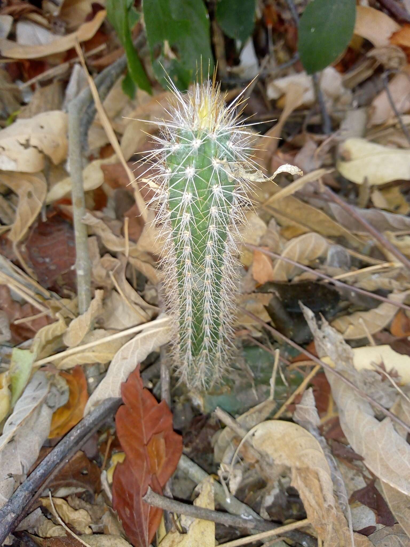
the shriveled leaf fragment located at (130, 360) depth from viewpoint: 0.255 m.
the orange-brown leaf located at (71, 405) distance to camera: 0.256 m.
camera depth of the green leaf located at (19, 371): 0.248 m.
straight-line distance the orange-brown leaf located at (71, 405) to the green leaf located at (19, 371): 0.031 m.
point (246, 15) depth: 0.308 m.
camera depth of point (252, 402): 0.269 m.
Distance (point (252, 402), the shriveled leaf fragment located at (130, 360)): 0.069 m.
nearer the camera, point (104, 177) or point (64, 447): Point (64, 447).
